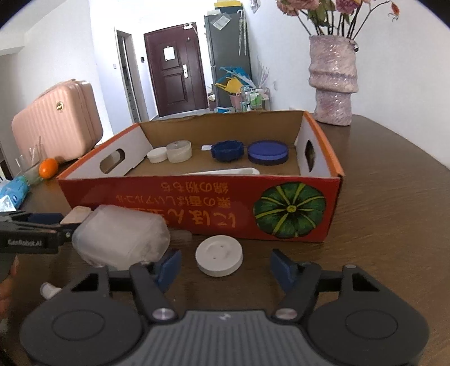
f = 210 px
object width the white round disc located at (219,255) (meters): 0.041
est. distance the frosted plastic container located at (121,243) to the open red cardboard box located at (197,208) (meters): 0.073
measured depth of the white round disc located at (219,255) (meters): 0.174
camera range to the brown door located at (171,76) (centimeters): 393.5
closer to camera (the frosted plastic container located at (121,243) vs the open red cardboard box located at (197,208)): frosted plastic container
